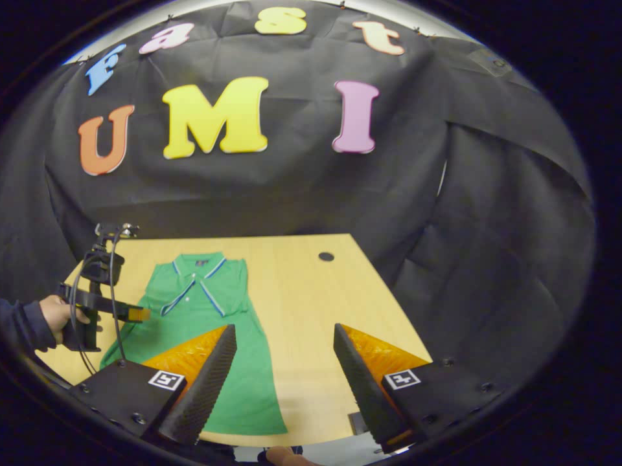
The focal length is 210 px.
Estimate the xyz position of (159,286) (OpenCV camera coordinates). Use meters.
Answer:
(-0.418, 0.171, 0.451)

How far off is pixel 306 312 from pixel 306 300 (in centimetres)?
4.6

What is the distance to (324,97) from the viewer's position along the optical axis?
566 mm

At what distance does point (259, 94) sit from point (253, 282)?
0.679m

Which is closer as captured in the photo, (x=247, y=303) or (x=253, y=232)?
(x=247, y=303)

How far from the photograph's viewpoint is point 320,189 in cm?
73.3

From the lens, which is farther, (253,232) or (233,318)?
(253,232)

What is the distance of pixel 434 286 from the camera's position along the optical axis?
2.731 feet

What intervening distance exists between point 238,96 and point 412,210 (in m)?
0.845

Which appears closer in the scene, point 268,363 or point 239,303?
point 268,363

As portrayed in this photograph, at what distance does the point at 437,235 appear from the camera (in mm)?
811

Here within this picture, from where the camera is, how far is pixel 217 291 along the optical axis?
0.482 meters

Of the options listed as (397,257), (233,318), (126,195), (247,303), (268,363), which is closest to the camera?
(268,363)

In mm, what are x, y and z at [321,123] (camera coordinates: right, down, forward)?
(48, -415, 611)

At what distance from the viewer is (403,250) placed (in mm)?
954

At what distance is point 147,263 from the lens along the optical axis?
1.777ft

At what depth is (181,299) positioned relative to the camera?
0.423 m

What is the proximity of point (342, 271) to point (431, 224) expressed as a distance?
1.733ft

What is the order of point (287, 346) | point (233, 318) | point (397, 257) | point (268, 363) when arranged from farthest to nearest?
1. point (397, 257)
2. point (233, 318)
3. point (287, 346)
4. point (268, 363)

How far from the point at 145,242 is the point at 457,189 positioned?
130.2 cm

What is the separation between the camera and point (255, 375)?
28.3cm

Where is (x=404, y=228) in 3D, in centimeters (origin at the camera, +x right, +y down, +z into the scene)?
(42.9, -2.4, 88.1)

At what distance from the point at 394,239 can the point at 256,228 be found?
613 millimetres
